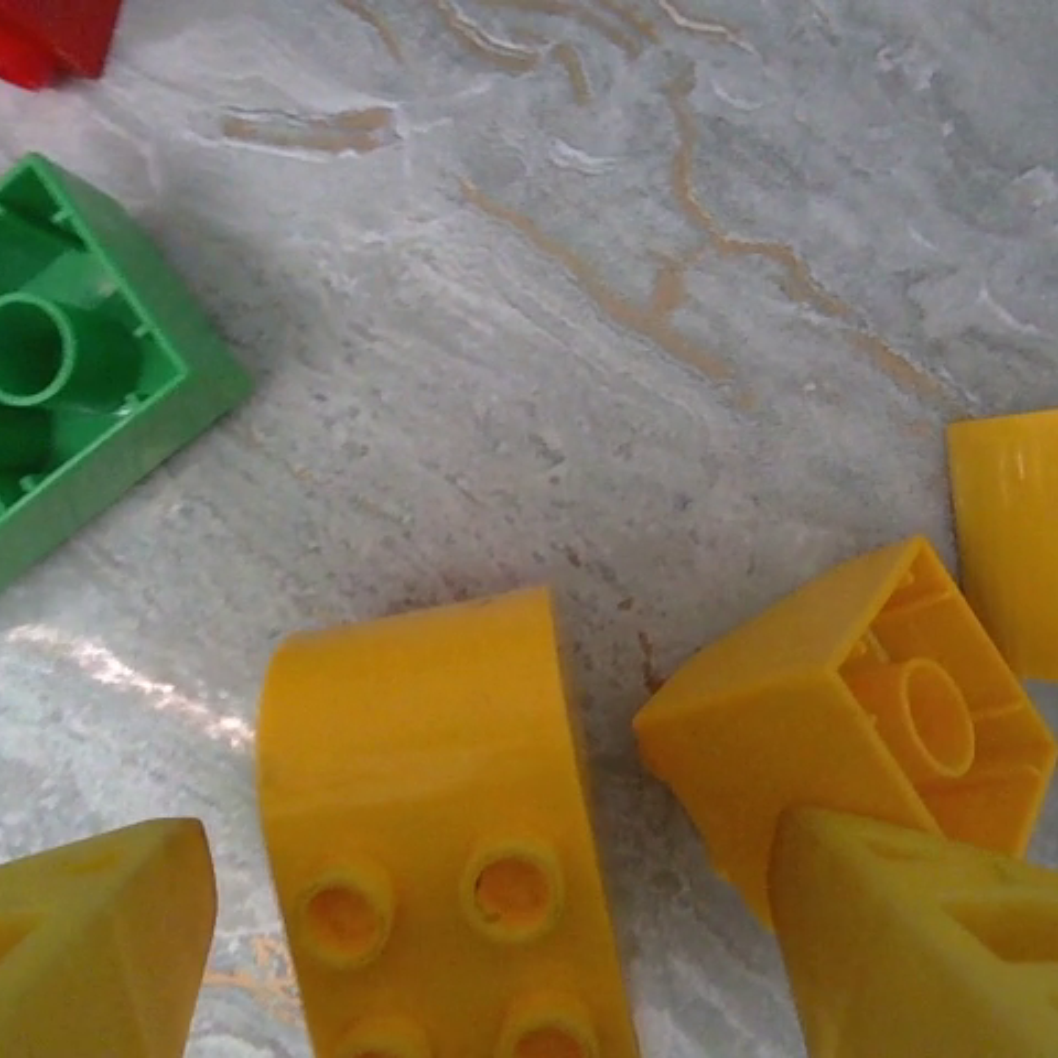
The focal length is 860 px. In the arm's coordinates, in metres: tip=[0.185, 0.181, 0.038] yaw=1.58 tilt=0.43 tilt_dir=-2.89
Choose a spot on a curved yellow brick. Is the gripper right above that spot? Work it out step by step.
Curved yellow brick: at (437, 774)
Spot straight below the gripper: (493, 855)
Gap right in the image ≈ -0.004 m
Gap up in the image ≈ 0.013 m
Image right, in the arm's axes = (cos(yaw), sin(yaw)) = (cos(1.58), sin(1.58)) = (-0.009, 1.000)
Image up, in the arm's axes = (-sin(yaw), cos(yaw)) = (-1.000, -0.009)
Move = gap right · image right + gap up · image up = -0.004 · (-0.009, 1.000) + 0.013 · (-1.000, -0.009) = (-0.013, -0.004) m
New position = tip + move = (0.185, 0.181) + (-0.013, -0.004) = (0.172, 0.177) m
Length of the move = √((-0.013)² + (-0.004)²) = 0.014 m
Lined up (within 0.02 m)? 0.014 < 0.02, so yes
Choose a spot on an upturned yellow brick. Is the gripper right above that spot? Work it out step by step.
Upturned yellow brick: at (856, 706)
Spot straight below the gripper: (493, 855)
Gap right in the image ≈ 0.036 m
Gap up in the image ≈ 0.018 m
Image right, in the arm's axes = (cos(yaw), sin(yaw)) = (cos(1.58), sin(1.58)) = (-0.009, 1.000)
Image up, in the arm's axes = (-sin(yaw), cos(yaw)) = (-1.000, -0.009)
Move = gap right · image right + gap up · image up = 0.036 · (-0.009, 1.000) + 0.018 · (-1.000, -0.009) = (-0.018, 0.036) m
New position = tip + move = (0.185, 0.181) + (-0.018, 0.036) = (0.167, 0.217) m
Length of the move = √((-0.018)² + 0.036²) = 0.040 m
Lined up (within 0.02 m)? 0.040 ≥ 0.02, so no
